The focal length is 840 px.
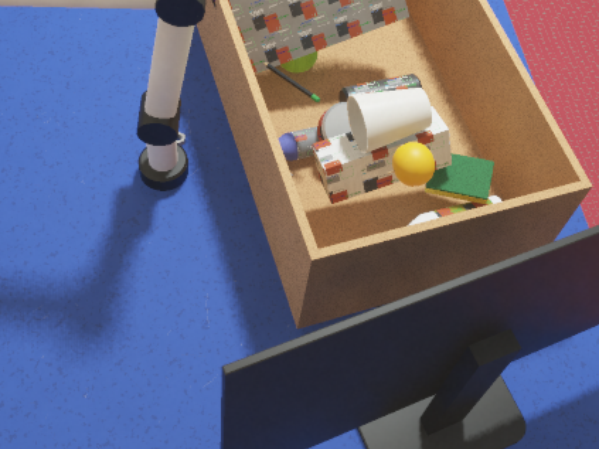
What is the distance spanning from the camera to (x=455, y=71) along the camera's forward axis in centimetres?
140.7

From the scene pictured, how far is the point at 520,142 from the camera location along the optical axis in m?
1.250

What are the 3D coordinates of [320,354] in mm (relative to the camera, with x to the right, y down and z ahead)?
(19, 111, 737)

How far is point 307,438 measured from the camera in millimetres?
989

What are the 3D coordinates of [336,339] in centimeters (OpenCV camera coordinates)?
(3.1, 9.6, 71.7)

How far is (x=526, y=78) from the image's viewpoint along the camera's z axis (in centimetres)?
119.4

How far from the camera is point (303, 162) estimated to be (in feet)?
4.436

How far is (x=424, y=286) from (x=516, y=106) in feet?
0.989

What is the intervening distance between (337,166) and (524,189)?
304 mm

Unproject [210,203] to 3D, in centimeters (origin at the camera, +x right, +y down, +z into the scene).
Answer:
(-13.6, -3.3, 130.6)

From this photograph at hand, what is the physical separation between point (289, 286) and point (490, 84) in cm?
44.8

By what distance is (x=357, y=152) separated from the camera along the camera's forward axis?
47.26 inches

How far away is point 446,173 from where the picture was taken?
4.148 feet

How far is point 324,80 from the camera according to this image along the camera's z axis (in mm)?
1437

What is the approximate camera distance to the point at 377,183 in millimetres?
1230

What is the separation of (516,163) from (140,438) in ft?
2.184
